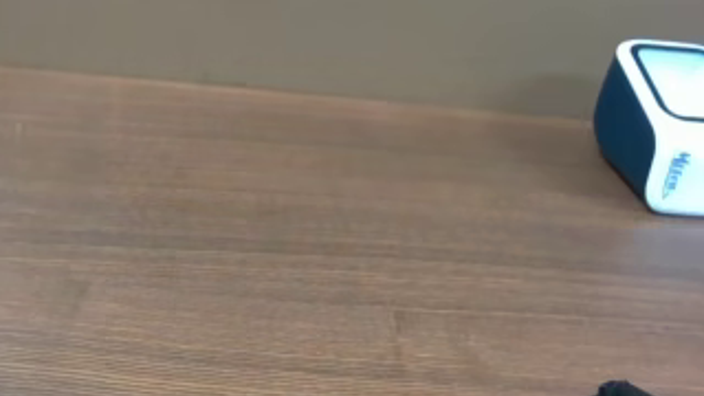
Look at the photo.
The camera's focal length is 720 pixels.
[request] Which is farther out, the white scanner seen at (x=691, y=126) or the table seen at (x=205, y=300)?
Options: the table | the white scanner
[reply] the white scanner
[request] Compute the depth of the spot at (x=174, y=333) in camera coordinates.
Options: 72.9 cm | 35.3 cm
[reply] 35.3 cm
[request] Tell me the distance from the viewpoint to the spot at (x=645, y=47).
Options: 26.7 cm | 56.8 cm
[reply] 56.8 cm
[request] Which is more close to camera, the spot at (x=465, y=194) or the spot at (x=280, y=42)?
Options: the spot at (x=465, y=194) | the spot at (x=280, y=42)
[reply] the spot at (x=465, y=194)
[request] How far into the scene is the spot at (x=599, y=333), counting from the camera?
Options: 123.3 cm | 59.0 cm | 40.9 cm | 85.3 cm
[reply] 40.9 cm
